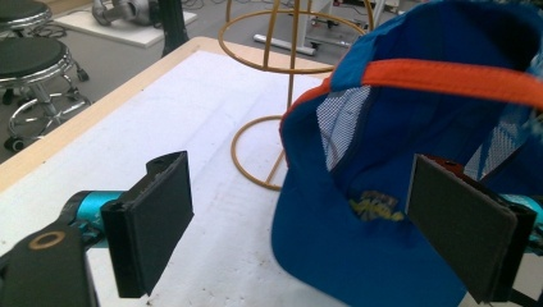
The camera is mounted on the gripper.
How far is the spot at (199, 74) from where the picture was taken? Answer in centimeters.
Roughly 56.6 centimeters.
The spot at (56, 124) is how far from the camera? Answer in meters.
About 1.249 meters.
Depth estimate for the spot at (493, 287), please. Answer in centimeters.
6.1 centimeters or so.
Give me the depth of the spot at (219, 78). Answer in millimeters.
558 millimeters.
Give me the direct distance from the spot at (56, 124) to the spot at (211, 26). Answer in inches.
59.5 inches or so.
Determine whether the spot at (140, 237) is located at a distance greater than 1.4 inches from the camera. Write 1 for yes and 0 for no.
1
